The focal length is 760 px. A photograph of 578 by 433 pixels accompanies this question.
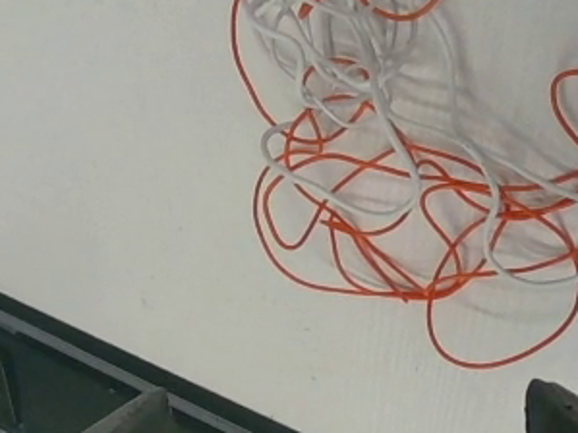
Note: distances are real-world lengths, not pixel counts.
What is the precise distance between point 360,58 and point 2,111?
0.782 ft

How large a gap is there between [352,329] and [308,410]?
66 millimetres

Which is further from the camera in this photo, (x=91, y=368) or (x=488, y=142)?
(x=91, y=368)

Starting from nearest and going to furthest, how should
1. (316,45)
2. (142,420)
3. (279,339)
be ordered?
(142,420)
(316,45)
(279,339)

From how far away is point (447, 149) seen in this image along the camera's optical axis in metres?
0.29

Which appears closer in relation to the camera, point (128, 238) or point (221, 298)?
point (221, 298)

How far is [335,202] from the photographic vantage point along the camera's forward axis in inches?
12.86

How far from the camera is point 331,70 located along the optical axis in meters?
0.31

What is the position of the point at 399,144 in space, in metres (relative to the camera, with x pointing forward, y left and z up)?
(0.296, -0.043, 0.028)

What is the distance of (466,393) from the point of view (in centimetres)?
32.5

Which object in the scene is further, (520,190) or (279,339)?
(279,339)

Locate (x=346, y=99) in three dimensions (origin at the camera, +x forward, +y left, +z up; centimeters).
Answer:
(30.8, -2.4, 4.6)

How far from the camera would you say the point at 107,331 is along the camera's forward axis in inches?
18.55

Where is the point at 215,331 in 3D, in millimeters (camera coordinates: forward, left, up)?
(410, 39, -63)

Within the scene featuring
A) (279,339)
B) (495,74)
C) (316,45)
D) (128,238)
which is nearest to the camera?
(495,74)

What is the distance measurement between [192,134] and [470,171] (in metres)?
0.14

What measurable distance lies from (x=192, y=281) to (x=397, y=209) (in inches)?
5.77

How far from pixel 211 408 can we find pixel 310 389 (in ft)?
0.28

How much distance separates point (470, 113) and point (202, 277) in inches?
7.05

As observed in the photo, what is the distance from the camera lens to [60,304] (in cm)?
49.0

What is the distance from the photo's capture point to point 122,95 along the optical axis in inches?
15.12

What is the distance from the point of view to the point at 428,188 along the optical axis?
28.4 centimetres

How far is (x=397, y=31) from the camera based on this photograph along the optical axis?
0.938 feet
